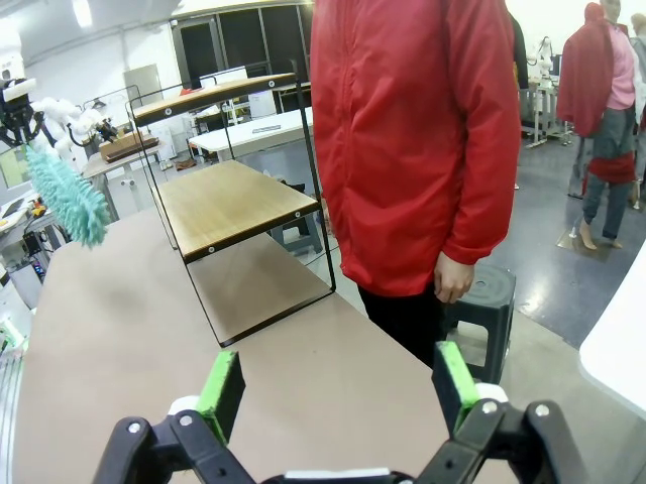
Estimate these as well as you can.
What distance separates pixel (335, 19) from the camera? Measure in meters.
0.538 meters.

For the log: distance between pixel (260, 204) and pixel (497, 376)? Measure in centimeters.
111.4 centimeters.

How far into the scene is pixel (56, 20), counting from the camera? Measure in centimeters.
319.7 centimeters.

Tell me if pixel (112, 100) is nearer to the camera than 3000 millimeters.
No.

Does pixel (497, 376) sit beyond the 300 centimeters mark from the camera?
No.

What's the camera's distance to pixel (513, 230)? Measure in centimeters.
212.2 centimeters.

